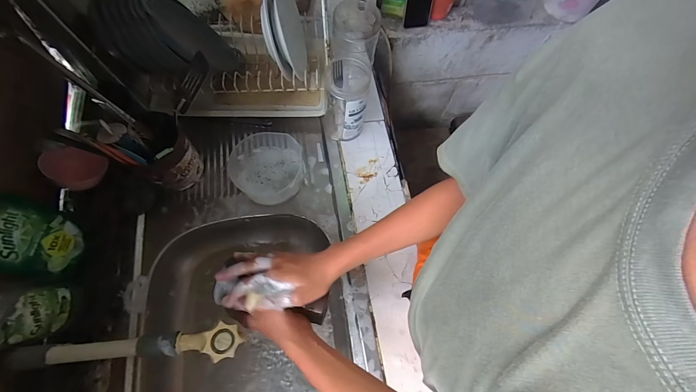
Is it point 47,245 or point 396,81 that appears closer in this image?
point 47,245

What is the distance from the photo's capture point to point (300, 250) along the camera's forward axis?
2.415 ft

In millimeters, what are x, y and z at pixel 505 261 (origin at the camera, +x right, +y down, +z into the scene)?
(105, 44, 198)

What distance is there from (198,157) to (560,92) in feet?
2.127

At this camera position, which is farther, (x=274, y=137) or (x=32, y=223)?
(x=274, y=137)

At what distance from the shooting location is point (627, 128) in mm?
152

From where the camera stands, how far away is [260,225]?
0.662 meters

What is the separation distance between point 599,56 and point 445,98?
1105 millimetres

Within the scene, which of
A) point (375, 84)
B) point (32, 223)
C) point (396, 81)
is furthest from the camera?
point (396, 81)

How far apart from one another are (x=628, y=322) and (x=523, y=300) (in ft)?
0.176

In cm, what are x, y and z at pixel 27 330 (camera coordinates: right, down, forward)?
(-44.7, 18.7, 41.3)

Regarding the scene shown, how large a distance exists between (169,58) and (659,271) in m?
0.723

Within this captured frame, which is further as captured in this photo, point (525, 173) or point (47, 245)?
point (47, 245)

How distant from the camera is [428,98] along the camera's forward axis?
46.02 inches

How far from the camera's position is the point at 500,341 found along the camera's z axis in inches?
7.88

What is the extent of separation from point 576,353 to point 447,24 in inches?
38.27

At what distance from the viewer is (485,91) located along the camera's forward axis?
117.1cm

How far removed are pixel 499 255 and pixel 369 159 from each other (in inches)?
19.83

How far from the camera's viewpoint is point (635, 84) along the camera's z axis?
0.493ft

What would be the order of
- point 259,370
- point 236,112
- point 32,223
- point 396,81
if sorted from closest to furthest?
point 32,223
point 259,370
point 236,112
point 396,81

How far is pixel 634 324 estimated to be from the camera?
0.424ft

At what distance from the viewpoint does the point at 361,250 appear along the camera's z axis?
1.388 feet

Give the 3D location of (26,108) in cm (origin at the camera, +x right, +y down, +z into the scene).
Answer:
(-62.8, -17.1, 58.0)
